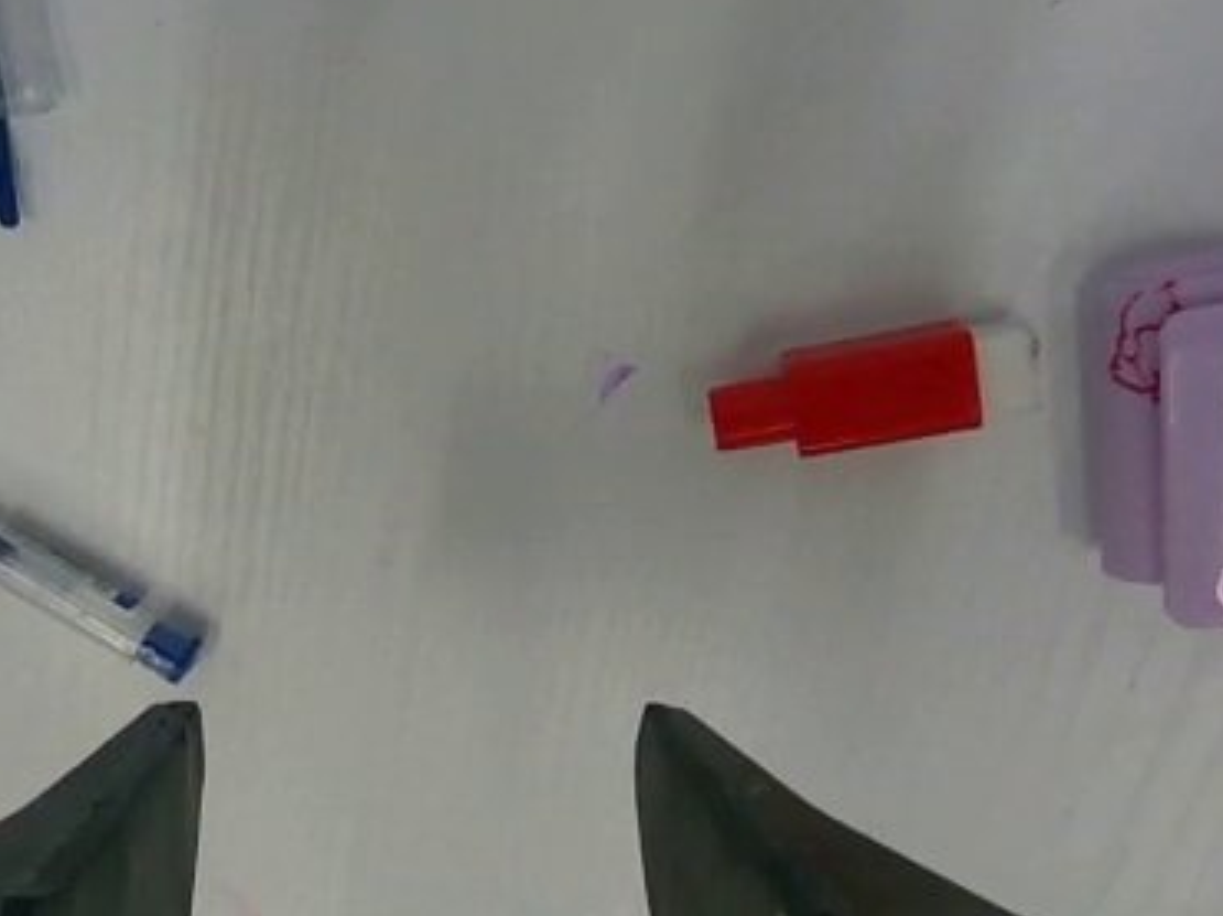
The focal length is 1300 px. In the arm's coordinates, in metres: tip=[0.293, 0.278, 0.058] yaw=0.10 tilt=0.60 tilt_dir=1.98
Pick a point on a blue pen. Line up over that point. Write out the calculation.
Blue pen: at (100, 603)
Going straight down, the gripper lands at: (488, 602)
Error right in the picture ~ -0.061 m
Error up in the picture ~ -0.002 m
Picture right, in the arm's axes = (cos(yaw), sin(yaw)) = (cos(0.10), sin(0.10)) = (0.995, 0.100)
Picture up, in the arm's axes = (-sin(yaw), cos(yaw)) = (-0.100, 0.995)
Move = error right * picture right + error up * picture up = -0.061 * (0.995, 0.100) + (-0.002) * (-0.100, 0.995) = (-0.060, -0.008) m
Goal = tip + move = (0.293, 0.278) + (-0.060, -0.008) = (0.233, 0.270) m
Distance to move = sqrt((-0.060)**2 + (-0.008)**2) = 0.061 m
Lined up to begin with (within 0.02 m)? 0.061 >= 0.02, so no
